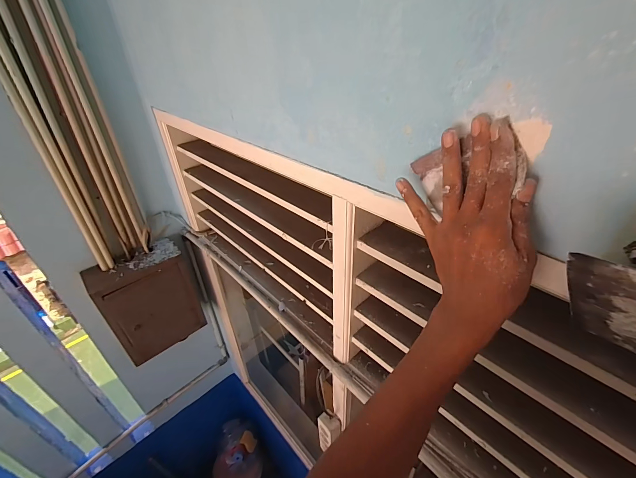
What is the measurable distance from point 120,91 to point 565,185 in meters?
1.117

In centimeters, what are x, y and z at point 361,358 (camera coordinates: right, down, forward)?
(10.1, 27.8, 69.8)

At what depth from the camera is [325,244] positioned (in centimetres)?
57.9

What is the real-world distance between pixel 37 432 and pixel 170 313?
2.332 feet

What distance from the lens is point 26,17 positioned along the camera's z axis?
0.707 metres

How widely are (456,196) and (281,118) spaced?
0.308 metres

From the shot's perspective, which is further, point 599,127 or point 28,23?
point 28,23

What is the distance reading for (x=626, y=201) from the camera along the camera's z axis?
0.723 feet

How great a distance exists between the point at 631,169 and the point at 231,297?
1.422 m

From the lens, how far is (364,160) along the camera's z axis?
1.278 ft

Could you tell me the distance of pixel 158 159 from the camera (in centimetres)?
107.3

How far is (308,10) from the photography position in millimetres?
357

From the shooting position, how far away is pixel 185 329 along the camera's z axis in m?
1.261

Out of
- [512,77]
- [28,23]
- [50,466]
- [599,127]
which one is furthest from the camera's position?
[50,466]

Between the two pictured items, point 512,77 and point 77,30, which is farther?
point 77,30

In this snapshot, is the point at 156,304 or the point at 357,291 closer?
the point at 357,291

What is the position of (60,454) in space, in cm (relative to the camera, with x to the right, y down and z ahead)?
(-109.9, 92.1, 128.0)

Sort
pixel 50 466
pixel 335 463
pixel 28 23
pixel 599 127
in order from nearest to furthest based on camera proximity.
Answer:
pixel 599 127 < pixel 335 463 < pixel 28 23 < pixel 50 466

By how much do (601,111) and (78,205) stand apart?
117.7cm

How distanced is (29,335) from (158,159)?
74.8cm

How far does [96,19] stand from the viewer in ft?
2.633

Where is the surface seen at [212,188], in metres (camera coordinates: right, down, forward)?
(-0.322, -0.155, 0.913)

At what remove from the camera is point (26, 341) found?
1.039 metres
